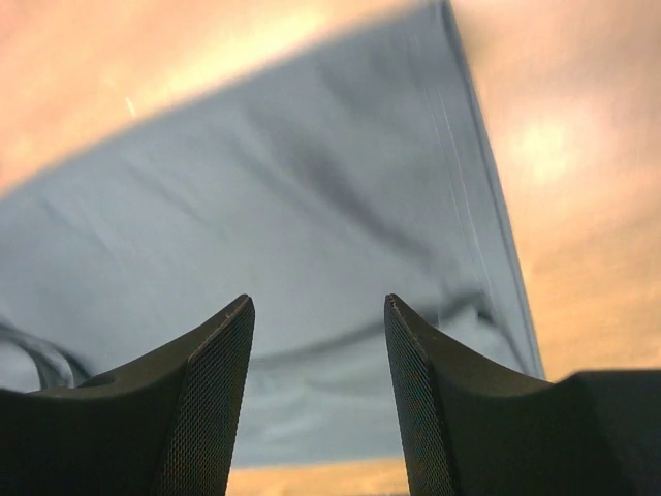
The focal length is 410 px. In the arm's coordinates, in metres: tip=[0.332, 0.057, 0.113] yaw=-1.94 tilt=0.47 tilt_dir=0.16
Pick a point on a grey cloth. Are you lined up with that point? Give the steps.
Grey cloth: at (328, 185)
Spot straight below the gripper: (365, 207)
Gap right in the picture ≈ -0.022 m
Gap up in the picture ≈ 0.012 m
Picture right, in the arm's axes = (cos(yaw), sin(yaw)) = (cos(-1.94), sin(-1.94)) = (-0.361, -0.933)
Picture up, in the arm's axes = (-sin(yaw), cos(yaw)) = (0.933, -0.361)
Move = gap right * picture right + gap up * picture up = -0.022 * (-0.361, -0.933) + 0.012 * (0.933, -0.361) = (0.019, 0.016) m
Goal = tip + move = (0.332, 0.057) + (0.019, 0.016) = (0.351, 0.073) m
Length of the move = sqrt(0.019^2 + 0.016^2) = 0.025 m
Lined up (within 0.02 m)? 0.025 >= 0.02, so no
